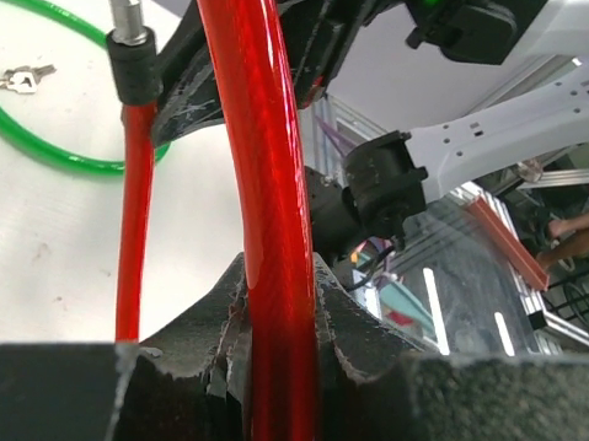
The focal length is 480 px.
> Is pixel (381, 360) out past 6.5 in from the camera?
No.
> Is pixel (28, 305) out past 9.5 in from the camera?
Yes.
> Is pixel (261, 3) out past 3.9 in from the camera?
No.
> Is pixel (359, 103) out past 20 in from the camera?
Yes.
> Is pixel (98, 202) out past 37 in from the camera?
No.
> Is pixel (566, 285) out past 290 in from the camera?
No.
